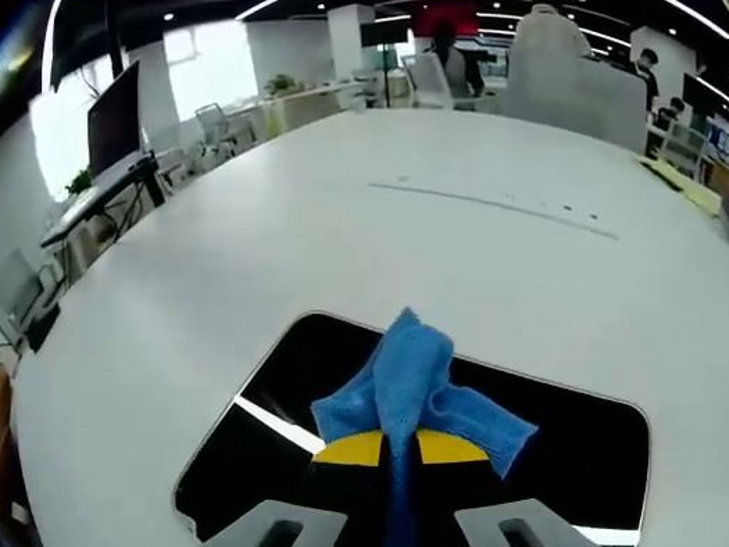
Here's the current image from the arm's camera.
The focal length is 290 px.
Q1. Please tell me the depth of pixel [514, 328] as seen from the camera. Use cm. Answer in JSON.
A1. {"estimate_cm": 16.1}

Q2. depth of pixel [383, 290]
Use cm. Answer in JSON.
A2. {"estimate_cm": 20.4}

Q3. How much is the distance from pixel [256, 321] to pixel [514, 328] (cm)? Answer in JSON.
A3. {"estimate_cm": 17.4}

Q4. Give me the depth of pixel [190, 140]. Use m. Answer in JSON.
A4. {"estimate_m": 3.619}

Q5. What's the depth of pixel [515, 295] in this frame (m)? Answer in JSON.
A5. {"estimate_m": 0.182}

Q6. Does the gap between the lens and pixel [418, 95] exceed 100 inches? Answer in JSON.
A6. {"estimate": false}

